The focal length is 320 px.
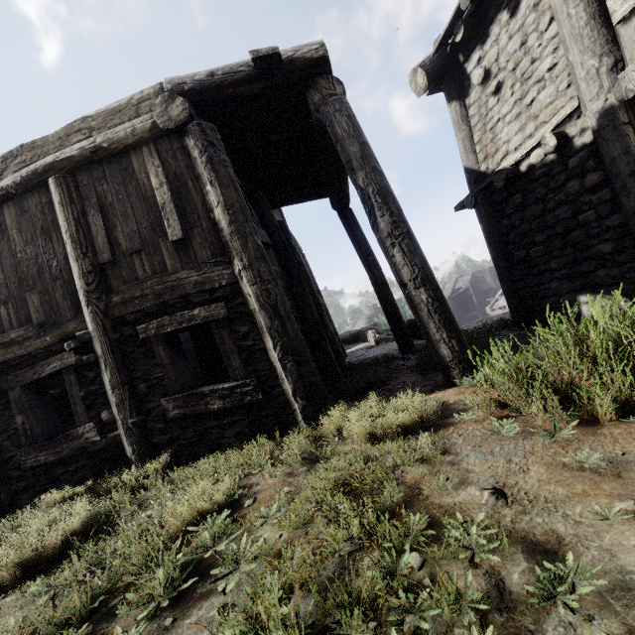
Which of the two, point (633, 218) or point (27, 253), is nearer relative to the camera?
point (633, 218)

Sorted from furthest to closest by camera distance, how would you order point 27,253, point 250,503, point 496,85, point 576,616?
point 496,85
point 27,253
point 250,503
point 576,616

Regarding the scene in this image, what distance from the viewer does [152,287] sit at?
15.2 ft

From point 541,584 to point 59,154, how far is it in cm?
716

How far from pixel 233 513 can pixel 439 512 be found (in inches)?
64.7

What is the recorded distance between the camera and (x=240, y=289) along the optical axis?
176 inches

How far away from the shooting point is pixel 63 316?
494 centimetres

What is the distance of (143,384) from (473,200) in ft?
23.5

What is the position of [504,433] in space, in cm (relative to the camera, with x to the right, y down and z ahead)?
(143, 88, 242)

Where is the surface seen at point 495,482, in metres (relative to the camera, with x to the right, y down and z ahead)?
(1.05, 0.98, 1.87)

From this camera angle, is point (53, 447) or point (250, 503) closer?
point (250, 503)

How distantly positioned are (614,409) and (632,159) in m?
3.93

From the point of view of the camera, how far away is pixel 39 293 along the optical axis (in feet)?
16.4

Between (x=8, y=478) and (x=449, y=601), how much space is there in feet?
21.2

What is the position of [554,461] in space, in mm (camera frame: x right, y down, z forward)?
(1408, 859, 1889)

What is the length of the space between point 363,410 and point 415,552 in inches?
77.8

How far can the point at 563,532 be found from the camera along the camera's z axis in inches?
54.7

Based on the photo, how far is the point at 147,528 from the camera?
2.64 m

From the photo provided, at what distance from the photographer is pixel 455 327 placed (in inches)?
156

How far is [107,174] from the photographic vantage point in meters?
4.91

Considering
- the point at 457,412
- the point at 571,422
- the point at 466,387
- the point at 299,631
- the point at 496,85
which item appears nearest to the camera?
the point at 299,631

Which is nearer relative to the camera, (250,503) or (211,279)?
(250,503)

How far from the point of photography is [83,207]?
496cm
